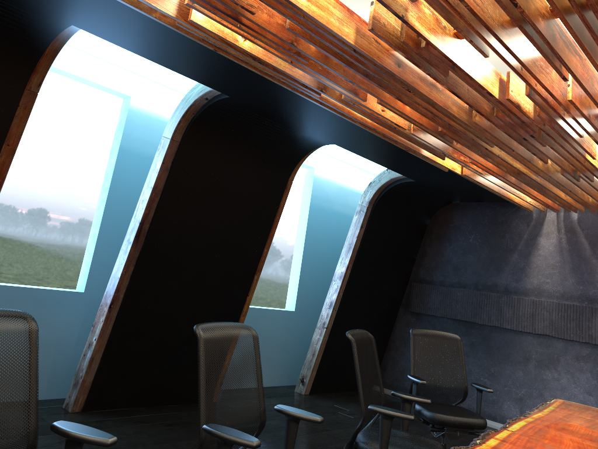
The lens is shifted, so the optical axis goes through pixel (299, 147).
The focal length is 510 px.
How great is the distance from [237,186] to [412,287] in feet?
13.3

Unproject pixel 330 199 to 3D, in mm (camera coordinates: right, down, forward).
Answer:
(519, 863, 8503)

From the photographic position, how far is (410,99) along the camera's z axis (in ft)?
12.5

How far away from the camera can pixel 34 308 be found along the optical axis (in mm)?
5090

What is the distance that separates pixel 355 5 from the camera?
386 cm

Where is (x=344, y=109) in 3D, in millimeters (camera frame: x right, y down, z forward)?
(387, -325, 4319)

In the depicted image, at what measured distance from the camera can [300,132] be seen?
5494mm

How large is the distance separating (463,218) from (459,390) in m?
3.42

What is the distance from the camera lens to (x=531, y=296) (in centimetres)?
701

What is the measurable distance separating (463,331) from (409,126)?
4287 millimetres

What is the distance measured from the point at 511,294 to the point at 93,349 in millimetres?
5459

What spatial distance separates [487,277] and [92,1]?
6.50m

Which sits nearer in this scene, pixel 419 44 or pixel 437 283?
pixel 419 44

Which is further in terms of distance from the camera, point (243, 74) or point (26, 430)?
point (243, 74)

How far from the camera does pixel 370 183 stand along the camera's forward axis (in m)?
7.33

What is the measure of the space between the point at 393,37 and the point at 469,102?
1008 mm

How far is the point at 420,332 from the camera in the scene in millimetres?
5157

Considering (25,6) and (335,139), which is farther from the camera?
(335,139)

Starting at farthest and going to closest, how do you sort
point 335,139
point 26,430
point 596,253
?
point 596,253 > point 335,139 > point 26,430

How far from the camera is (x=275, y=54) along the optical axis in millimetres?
3372

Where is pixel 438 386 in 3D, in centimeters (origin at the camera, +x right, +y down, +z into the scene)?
(135, 231, 496)

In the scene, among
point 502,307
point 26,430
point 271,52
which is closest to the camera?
point 26,430

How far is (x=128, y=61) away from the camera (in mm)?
5678
